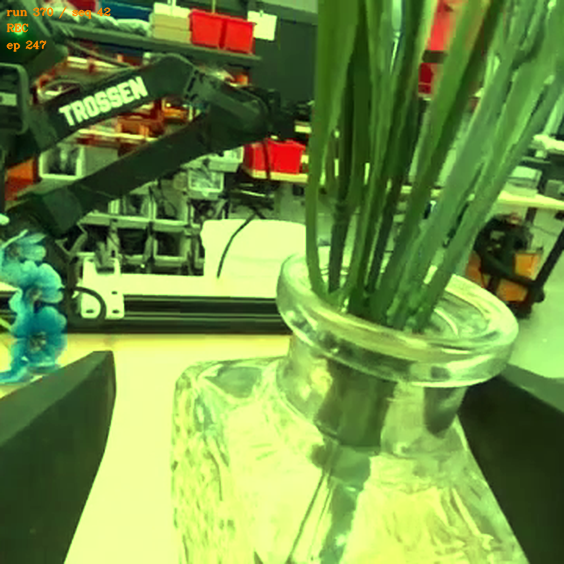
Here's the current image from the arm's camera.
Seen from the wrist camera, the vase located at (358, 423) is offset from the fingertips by 1.3 cm right.
